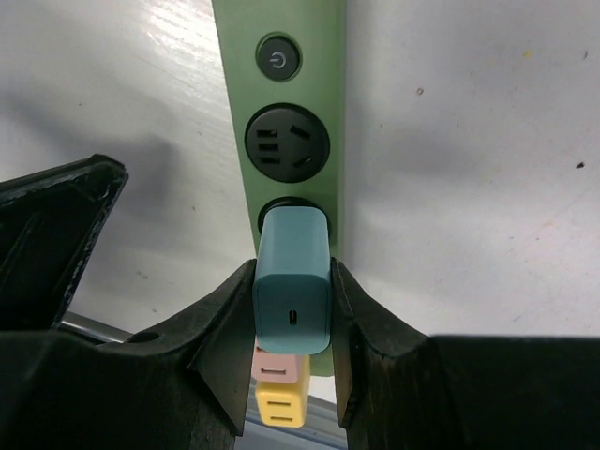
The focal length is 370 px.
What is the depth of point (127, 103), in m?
0.187
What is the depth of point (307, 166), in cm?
15.9
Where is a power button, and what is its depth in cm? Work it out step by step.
Position in the image: (277, 56)
Edge pixels: (263, 43), (293, 73)
Size in pixels = sqrt((293 - 263)^2 + (73 - 43)^2) = 42 px
Actual size ≈ 1.5 cm
Distance = focal length * actual size / size in pixels = 370 * 1.5 / 42 = 13.2 cm
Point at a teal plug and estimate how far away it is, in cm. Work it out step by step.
Position in the image: (298, 258)
Edge pixels: (255, 280), (329, 280)
Size in pixels = 329 - 255 = 74 px
Actual size ≈ 2.4 cm
Distance = focal length * actual size / size in pixels = 370 * 2.4 / 74 = 12.0 cm
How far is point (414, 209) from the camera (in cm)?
20.3
